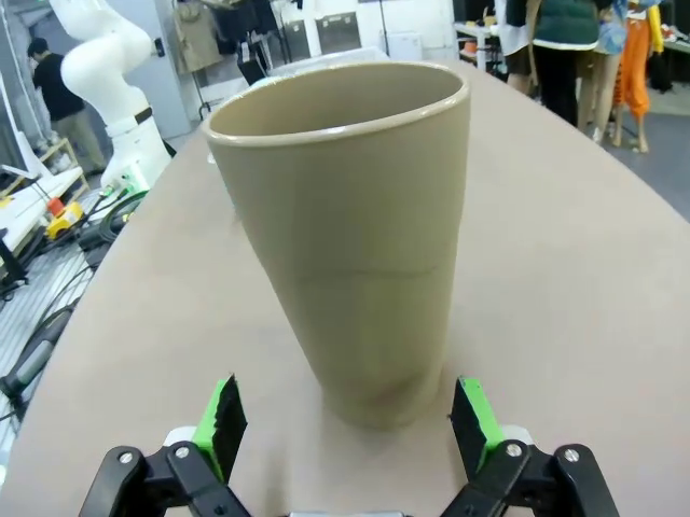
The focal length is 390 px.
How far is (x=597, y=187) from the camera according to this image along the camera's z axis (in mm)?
330

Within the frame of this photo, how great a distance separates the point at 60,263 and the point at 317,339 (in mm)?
801

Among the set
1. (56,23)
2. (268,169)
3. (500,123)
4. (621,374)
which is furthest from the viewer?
(56,23)

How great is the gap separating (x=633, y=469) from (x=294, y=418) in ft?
0.608

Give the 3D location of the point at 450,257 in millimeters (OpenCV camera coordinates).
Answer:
(35, -5, 132)

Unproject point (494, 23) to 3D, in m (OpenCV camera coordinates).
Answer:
(1.101, -1.870, 2.368)

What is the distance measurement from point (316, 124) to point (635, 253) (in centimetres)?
26.7

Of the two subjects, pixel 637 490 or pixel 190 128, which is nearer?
pixel 637 490

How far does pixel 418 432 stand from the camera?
18.7 centimetres

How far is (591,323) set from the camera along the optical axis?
216 mm

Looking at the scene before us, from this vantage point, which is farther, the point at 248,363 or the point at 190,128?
the point at 190,128

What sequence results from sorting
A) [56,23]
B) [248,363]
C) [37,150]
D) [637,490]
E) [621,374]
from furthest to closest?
1. [56,23]
2. [37,150]
3. [248,363]
4. [621,374]
5. [637,490]

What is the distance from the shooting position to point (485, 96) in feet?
1.892

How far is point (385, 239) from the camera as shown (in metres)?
0.107

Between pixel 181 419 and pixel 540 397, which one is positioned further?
pixel 181 419

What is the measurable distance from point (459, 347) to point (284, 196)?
16.3 cm

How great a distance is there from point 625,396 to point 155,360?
11.88 inches

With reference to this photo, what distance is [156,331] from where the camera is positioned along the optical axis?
10.74 inches

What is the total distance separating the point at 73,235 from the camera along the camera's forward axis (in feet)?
2.263

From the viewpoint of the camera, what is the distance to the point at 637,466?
141 mm

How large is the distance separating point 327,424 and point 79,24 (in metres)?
0.874

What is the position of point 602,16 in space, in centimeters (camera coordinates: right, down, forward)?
(126.8, -127.5, 133.9)

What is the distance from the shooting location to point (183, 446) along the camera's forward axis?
0.092m
